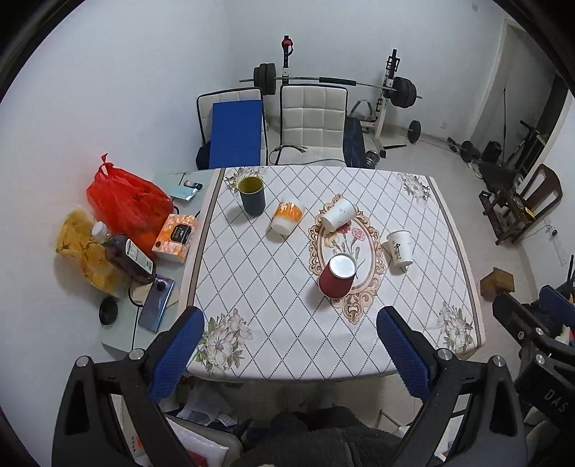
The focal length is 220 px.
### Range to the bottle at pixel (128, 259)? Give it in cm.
43.0

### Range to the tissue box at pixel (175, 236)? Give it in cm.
55.7

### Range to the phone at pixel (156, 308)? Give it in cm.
49.4

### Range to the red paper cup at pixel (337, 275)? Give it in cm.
43.9

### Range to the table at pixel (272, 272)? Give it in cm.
55.8

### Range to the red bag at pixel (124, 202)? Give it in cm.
47.4

